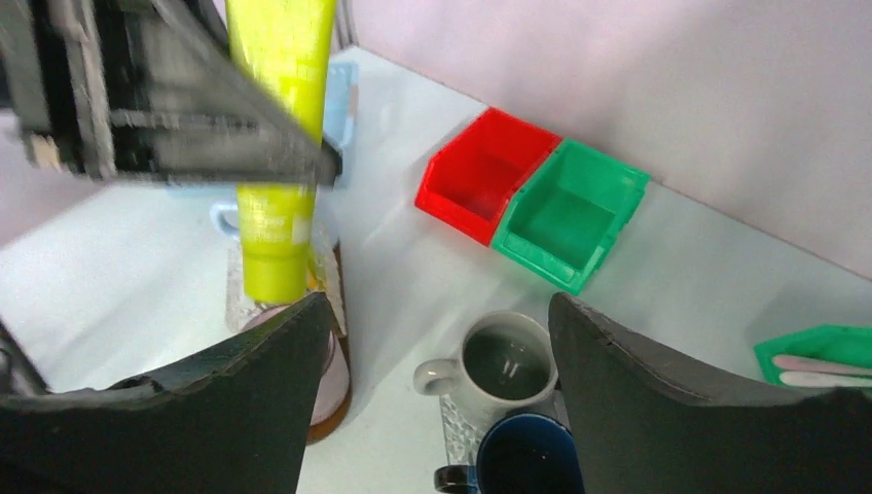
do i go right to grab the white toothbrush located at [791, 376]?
Yes.
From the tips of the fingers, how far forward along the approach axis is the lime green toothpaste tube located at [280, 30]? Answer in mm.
92 mm.
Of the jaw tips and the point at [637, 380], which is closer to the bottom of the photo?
The point at [637, 380].
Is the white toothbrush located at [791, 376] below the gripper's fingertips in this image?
Yes.
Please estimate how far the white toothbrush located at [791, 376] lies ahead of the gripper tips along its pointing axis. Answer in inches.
3.5 in.
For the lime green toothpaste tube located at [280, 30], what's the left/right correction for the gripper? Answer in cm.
Left 6.1 cm.
